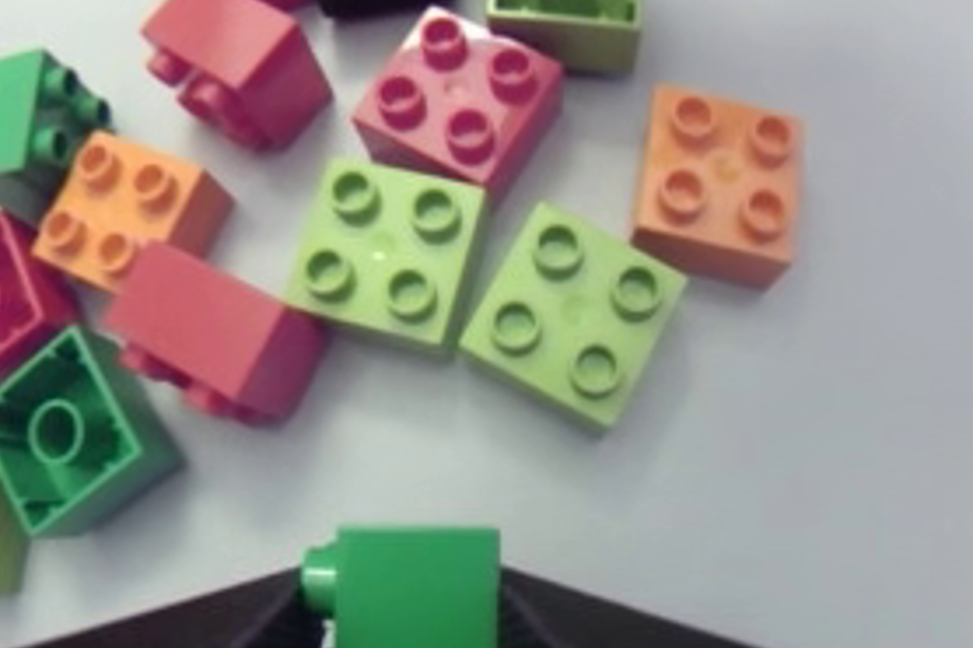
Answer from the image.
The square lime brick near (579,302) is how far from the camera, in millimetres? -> About 139 mm.
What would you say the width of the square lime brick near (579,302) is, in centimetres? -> About 3.1 cm.
